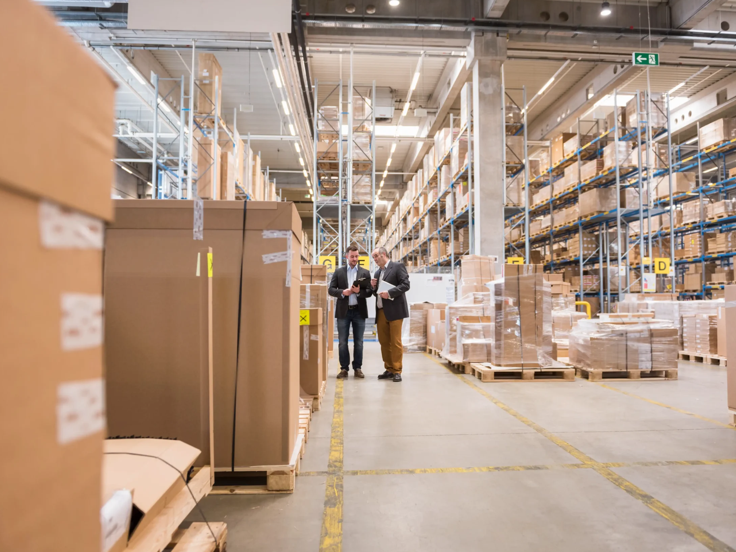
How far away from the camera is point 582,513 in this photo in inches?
94.6

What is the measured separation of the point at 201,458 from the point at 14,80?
2.16 metres

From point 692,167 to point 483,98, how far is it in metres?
7.96

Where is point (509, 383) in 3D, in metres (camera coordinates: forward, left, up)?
(6.25, -1.87, -1.42)

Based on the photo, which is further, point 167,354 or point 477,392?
point 477,392

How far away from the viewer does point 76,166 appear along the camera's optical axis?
0.73 m

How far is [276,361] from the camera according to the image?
2610 millimetres

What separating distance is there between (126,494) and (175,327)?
1175 mm

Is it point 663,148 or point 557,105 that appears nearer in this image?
point 663,148

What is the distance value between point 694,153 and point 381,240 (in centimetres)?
2062

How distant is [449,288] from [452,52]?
5.75 m

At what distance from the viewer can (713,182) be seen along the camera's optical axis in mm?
15422

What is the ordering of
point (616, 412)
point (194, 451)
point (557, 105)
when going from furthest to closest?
point (557, 105) > point (616, 412) > point (194, 451)

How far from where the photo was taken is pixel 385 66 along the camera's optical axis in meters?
13.3

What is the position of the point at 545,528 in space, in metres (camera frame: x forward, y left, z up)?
(2.25, -0.85, -1.20)

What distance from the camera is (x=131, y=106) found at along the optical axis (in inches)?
575

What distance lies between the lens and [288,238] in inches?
103

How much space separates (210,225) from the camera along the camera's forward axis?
2593mm

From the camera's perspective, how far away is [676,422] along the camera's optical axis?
4.16 meters

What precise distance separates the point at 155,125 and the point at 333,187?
4711mm

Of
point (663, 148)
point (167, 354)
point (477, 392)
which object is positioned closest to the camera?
point (167, 354)

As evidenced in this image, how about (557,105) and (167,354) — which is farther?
(557,105)

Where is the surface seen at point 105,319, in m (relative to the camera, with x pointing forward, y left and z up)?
(2.49, 1.32, -0.22)
